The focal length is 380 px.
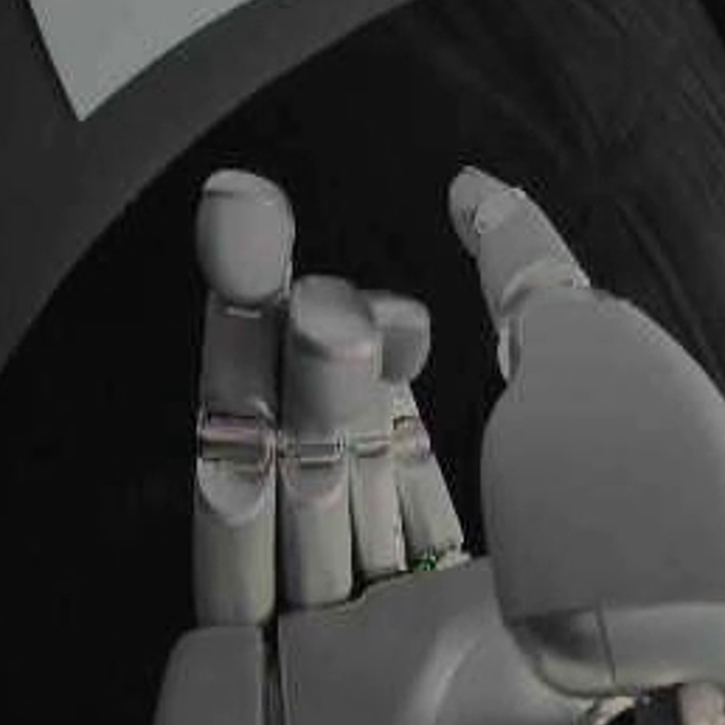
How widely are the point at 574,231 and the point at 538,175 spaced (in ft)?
0.473

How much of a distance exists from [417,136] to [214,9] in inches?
24.97

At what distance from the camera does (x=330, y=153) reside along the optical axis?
63.8 cm

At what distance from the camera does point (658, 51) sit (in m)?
0.996

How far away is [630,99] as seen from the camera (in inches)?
35.79

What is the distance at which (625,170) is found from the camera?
33.96 inches

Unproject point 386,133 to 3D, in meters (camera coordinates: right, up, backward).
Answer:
(0.033, 0.360, -0.696)

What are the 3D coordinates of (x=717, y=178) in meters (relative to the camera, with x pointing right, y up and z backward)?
(1.418, 0.623, -0.999)

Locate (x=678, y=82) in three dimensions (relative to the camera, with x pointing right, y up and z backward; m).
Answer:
(1.244, 0.955, -1.007)

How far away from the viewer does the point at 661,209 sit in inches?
34.77

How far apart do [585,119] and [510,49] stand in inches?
10.85

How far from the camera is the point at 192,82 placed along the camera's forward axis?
0.623 ft

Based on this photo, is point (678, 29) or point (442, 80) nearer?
point (442, 80)

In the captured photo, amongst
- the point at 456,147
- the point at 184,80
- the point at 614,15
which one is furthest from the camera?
the point at 614,15

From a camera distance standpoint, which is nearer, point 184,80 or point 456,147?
point 184,80

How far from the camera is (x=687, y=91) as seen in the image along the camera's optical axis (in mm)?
1017

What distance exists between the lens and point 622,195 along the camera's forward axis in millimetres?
849

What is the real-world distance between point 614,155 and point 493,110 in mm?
425

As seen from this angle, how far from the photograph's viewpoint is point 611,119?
87.2 centimetres

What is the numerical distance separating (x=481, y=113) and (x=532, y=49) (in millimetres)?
308

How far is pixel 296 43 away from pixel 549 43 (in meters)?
1.011

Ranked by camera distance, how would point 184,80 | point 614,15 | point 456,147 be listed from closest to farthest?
1. point 184,80
2. point 456,147
3. point 614,15
